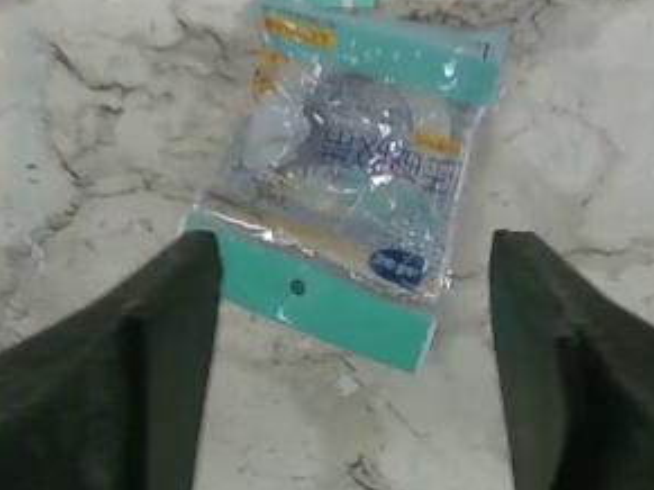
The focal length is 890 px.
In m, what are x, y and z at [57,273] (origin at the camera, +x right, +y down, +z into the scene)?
(-0.081, 0.008, 0.277)

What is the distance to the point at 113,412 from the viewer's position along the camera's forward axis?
0.10 metres

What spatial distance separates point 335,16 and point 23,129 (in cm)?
10.2

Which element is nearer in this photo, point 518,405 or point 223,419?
point 518,405

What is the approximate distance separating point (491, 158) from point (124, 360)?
16.2cm

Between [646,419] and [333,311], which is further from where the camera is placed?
[333,311]

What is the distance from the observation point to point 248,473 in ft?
0.93

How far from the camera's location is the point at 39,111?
0.26 metres

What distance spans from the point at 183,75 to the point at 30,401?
0.18 meters

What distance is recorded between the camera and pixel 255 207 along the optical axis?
0.25 meters

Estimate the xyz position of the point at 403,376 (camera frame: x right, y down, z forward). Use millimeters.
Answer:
(23, 38, 264)

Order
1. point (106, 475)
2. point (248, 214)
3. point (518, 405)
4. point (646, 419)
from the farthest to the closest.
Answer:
point (248, 214)
point (518, 405)
point (106, 475)
point (646, 419)

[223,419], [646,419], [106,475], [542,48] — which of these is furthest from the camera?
[223,419]

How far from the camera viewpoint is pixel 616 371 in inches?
3.38

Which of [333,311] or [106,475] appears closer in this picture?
[106,475]

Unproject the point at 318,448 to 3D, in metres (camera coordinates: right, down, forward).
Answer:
(-0.002, 0.060, 0.275)

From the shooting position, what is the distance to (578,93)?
0.767 ft

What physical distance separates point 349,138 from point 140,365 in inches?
5.57

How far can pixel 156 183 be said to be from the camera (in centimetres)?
26.3

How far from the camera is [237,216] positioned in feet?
0.84

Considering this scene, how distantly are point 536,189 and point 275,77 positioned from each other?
0.256 ft

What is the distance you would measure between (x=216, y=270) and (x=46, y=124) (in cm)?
13.6

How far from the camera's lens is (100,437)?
0.301 ft
